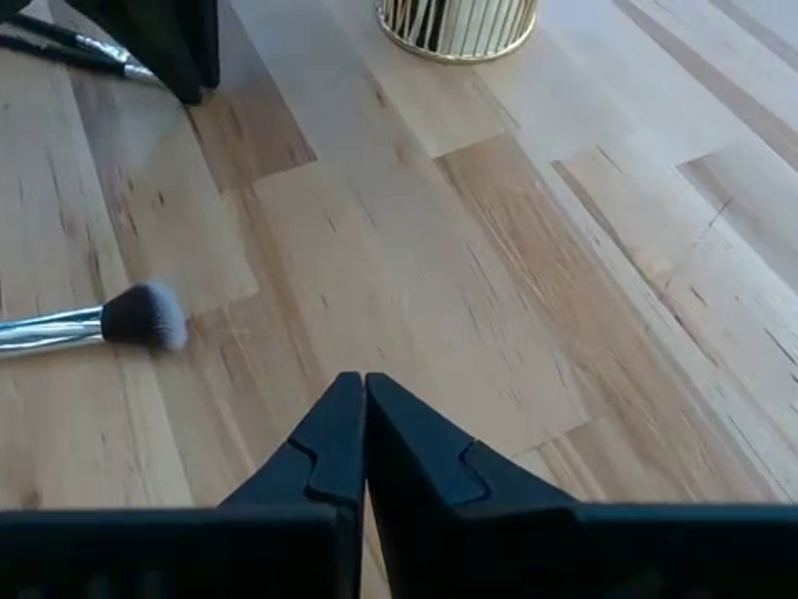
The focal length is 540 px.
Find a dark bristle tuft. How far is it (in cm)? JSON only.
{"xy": [140, 313], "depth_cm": 18.0}
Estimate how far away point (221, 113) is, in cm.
23.8
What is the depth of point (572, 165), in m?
0.221
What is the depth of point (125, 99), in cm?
24.3
